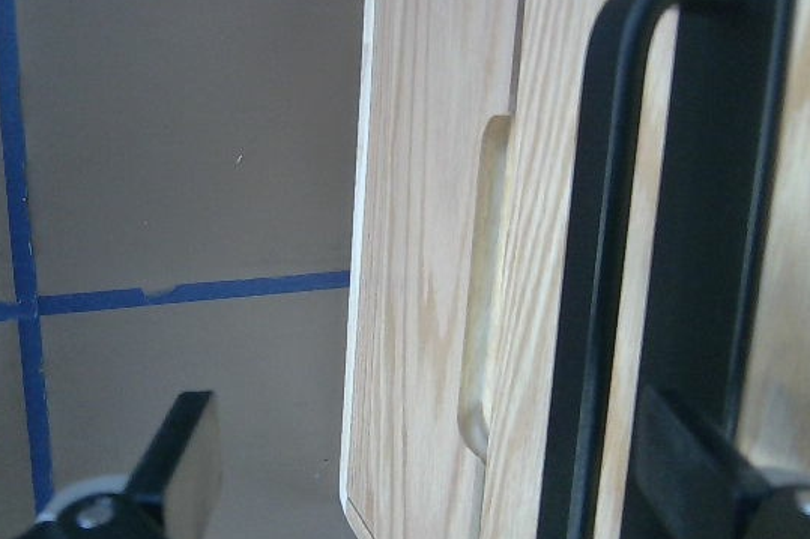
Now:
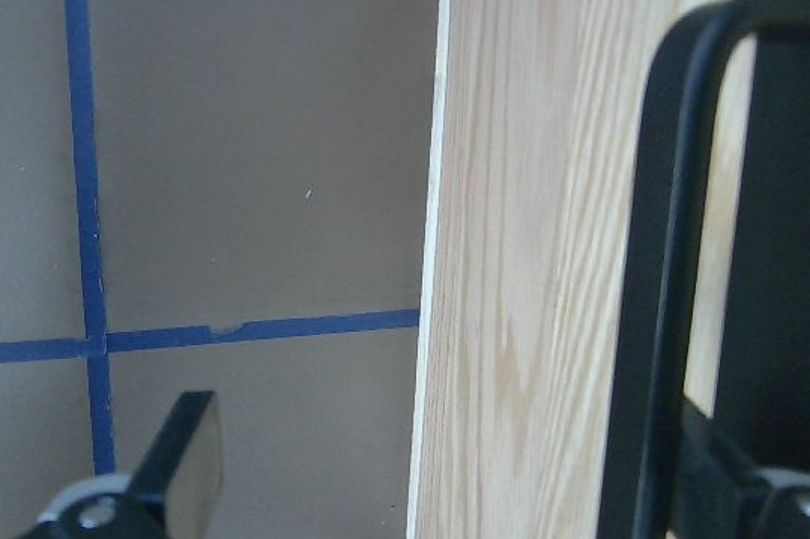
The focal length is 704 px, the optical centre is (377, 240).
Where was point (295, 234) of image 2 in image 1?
[226, 199]
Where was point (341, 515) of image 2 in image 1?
[276, 470]
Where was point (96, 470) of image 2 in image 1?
[30, 434]
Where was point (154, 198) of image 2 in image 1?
[83, 163]
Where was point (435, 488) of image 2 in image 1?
[364, 439]
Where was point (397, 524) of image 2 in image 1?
[330, 477]
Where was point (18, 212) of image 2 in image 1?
out of view
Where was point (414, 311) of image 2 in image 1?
[344, 272]
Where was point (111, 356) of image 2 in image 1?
[43, 319]
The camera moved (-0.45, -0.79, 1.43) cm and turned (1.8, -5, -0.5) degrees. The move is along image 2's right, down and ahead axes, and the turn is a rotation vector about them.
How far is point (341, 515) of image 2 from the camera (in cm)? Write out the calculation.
In image 1: (276, 470)
Lens distortion: small
With the camera's turn undone = (276, 470) rotated by (-1.8, 5, 0.5) degrees = (335, 492)
Shift in y = 492 - 515 = -23 px
Pixels from centre = 492 - 240 = 252 px
Depth = (focal length × move down - pixels from centre × move ahead) / shift = (704 × (-0.79) - 252 × 1.43) / (-23) = (-556.16 - 360.36) / (-23) = -916.52 / (-23) = 39.8 cm
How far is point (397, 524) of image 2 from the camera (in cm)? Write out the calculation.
In image 1: (330, 477)
Lens distortion: small
With the camera's turn undone = (330, 477) rotated by (-1.8, 5, 0.5) degrees = (389, 501)
Shift in y = 501 - 524 = -23 px
Pixels from centre = 501 - 240 = 261 px
Depth = (focal length × move down - pixels from centre × move ahead) / shift = (704 × (-0.79) - 261 × 1.43) / (-23) = (-556.16 - 373.23) / (-23) = -929.39 / (-23) = 40.4 cm
